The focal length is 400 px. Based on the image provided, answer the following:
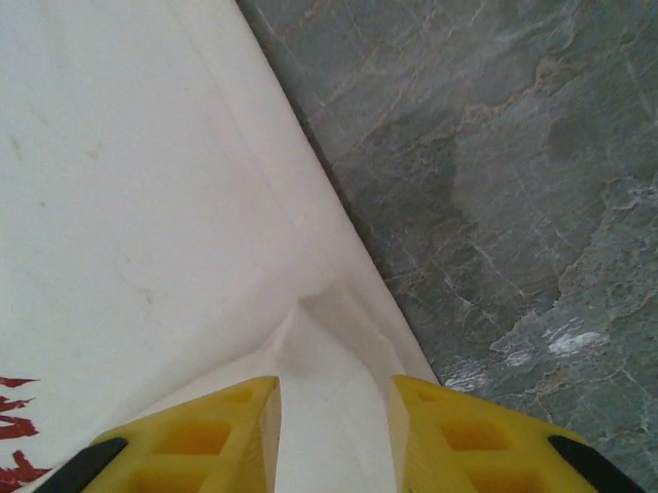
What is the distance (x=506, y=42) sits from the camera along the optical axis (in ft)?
0.391

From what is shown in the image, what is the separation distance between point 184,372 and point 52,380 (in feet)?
0.221

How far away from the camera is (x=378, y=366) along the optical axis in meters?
0.148

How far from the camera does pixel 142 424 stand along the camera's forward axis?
6.8 cm

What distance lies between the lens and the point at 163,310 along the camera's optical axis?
0.161m

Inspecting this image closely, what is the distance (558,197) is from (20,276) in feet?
0.699

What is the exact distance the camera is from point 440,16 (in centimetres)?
12.1

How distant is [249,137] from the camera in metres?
0.140

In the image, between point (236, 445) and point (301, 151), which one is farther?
point (301, 151)

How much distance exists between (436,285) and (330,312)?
3.9cm

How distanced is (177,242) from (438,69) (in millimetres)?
111

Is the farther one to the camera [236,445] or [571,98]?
[571,98]

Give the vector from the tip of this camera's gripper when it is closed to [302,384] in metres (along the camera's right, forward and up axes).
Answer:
(-0.012, 0.061, -0.019)

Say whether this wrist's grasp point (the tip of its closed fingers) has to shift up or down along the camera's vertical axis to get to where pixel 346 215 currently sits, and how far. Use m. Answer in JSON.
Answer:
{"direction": "up", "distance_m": 0.045}

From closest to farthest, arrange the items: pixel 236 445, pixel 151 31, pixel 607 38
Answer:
1. pixel 236 445
2. pixel 607 38
3. pixel 151 31

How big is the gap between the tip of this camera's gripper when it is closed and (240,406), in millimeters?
26

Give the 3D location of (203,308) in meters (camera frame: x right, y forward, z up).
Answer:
(-0.051, 0.158, -0.026)

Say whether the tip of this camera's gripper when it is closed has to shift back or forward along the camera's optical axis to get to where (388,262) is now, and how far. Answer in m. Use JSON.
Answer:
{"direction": "forward", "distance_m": 0.048}

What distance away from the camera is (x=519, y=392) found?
0.144 metres

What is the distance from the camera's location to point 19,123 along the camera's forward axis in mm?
155

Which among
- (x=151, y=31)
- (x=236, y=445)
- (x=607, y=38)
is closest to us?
(x=236, y=445)

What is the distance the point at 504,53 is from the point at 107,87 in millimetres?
136

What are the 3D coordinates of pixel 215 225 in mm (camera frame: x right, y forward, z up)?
(-44, 149, 7)

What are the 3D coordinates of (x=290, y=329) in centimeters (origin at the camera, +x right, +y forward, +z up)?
(-1.6, 15.1, -3.2)

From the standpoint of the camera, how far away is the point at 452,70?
123 millimetres

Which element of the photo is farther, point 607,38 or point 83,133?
point 83,133

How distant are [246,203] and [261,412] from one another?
8.7cm
